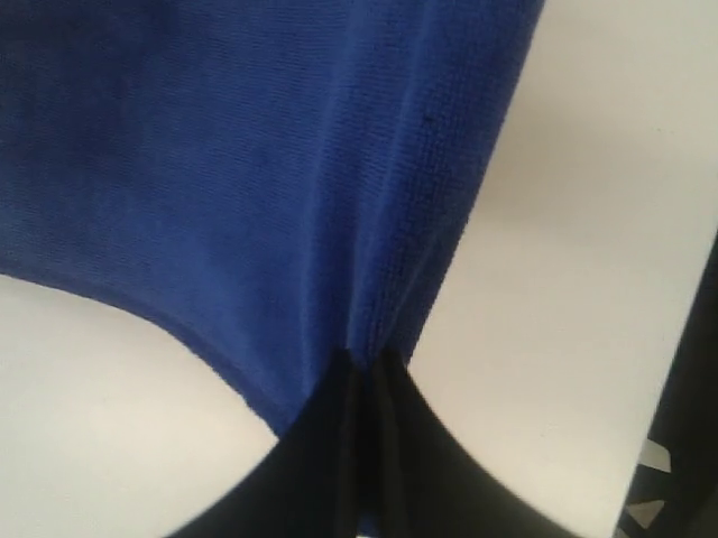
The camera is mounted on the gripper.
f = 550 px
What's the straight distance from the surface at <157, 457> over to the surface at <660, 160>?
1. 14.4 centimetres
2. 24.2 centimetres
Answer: 2. 24.2 centimetres
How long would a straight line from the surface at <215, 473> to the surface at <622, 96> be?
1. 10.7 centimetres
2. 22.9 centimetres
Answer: 2. 22.9 centimetres
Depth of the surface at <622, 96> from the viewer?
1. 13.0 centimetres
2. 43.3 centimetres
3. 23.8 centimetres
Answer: 3. 23.8 centimetres
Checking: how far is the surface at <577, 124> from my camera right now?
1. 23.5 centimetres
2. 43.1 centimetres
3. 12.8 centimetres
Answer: 1. 23.5 centimetres
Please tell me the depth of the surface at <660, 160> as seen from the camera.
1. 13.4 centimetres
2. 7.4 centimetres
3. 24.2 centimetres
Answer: 3. 24.2 centimetres
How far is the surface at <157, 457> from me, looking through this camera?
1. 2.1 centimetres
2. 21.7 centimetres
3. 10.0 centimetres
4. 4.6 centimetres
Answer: 2. 21.7 centimetres
